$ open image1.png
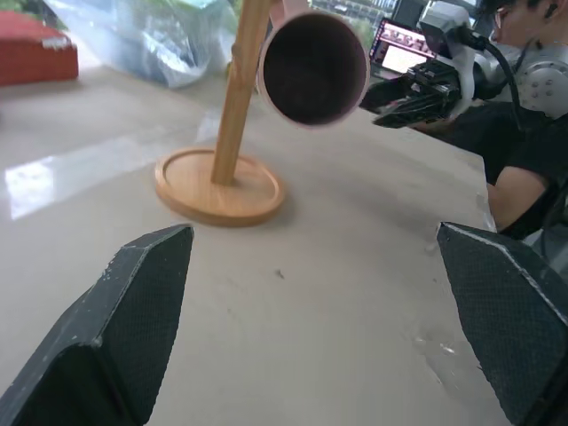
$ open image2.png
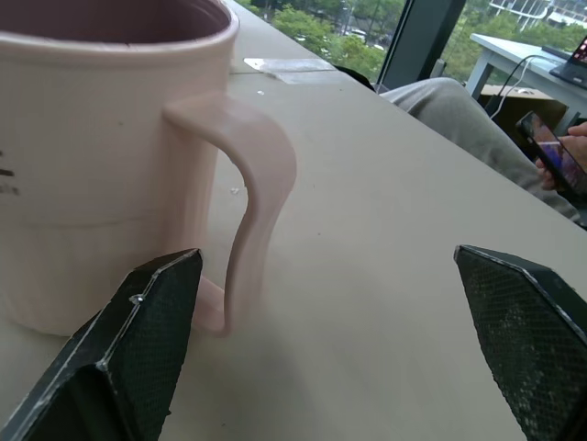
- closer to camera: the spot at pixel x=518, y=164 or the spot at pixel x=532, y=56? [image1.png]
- Of the spot at pixel x=518, y=164 and the spot at pixel x=532, y=56, the one in front from the camera's view is the spot at pixel x=532, y=56.
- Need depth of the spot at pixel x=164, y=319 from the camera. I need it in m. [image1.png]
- From where the picture was taken, the spot at pixel x=164, y=319 is about 0.079 m away.
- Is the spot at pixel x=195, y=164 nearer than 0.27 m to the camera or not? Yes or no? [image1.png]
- no
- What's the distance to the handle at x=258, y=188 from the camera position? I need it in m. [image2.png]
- The distance from the camera to the handle at x=258, y=188 is 0.081 m.
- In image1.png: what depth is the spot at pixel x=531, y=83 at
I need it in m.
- The spot at pixel x=531, y=83 is at a depth of 0.353 m.
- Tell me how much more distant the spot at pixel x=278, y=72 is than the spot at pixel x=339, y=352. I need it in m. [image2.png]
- Seen from the camera, the spot at pixel x=278, y=72 lies further off than the spot at pixel x=339, y=352 by about 0.238 m.
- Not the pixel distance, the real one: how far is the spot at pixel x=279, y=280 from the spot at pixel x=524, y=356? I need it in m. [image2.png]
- The spot at pixel x=279, y=280 and the spot at pixel x=524, y=356 are 0.098 m apart.
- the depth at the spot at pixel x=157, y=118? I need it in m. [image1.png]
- The estimated depth of the spot at pixel x=157, y=118 from the camera is 0.437 m.
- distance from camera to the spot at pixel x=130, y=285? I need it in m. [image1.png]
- The spot at pixel x=130, y=285 sits 0.065 m from the camera.
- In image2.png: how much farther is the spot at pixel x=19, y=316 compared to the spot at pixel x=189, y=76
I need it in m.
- The difference in camera distance, the spot at pixel x=19, y=316 minus the spot at pixel x=189, y=76, is 0.037 m.
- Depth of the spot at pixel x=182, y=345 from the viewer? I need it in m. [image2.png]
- The spot at pixel x=182, y=345 appears at a camera distance of 0.082 m.
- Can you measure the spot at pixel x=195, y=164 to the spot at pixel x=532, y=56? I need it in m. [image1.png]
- In the real scene, the spot at pixel x=195, y=164 and the spot at pixel x=532, y=56 are separated by 0.353 m, point to point.
